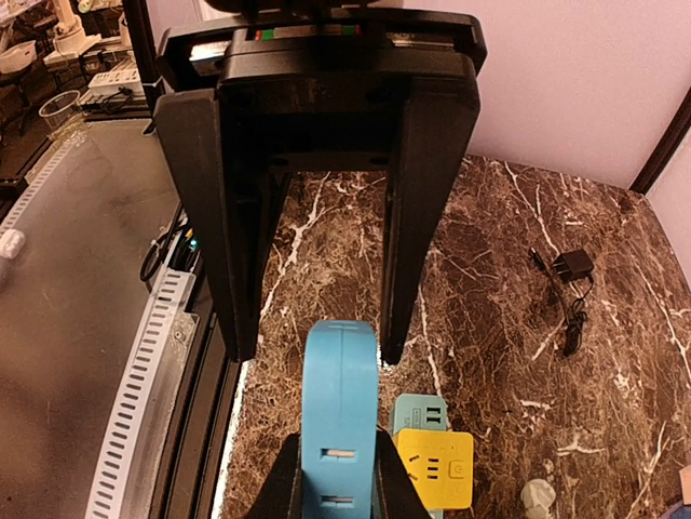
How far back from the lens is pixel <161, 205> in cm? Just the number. 48.6
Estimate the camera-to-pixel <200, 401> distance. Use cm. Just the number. 33.4
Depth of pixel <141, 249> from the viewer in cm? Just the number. 44.0
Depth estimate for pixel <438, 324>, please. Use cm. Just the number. 39.8
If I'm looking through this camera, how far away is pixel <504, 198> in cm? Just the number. 53.0
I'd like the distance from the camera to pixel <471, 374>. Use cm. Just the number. 36.3
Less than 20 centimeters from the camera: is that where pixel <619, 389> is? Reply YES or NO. NO
